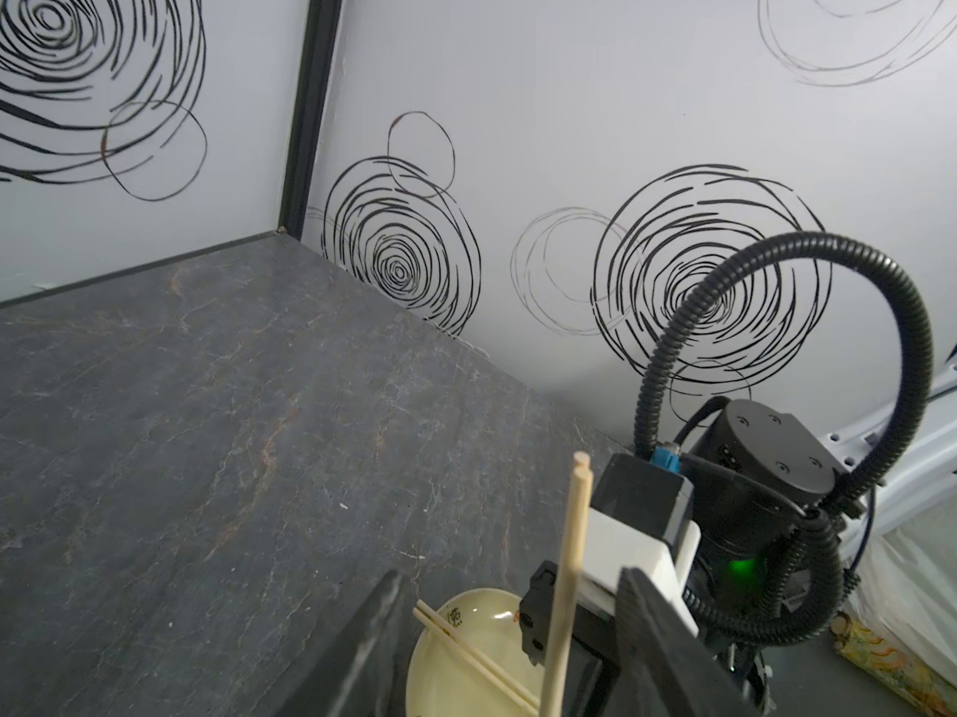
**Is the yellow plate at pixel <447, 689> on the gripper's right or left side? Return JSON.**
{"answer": "left"}

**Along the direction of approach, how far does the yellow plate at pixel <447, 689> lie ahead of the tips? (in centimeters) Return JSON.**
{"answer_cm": 11.8}

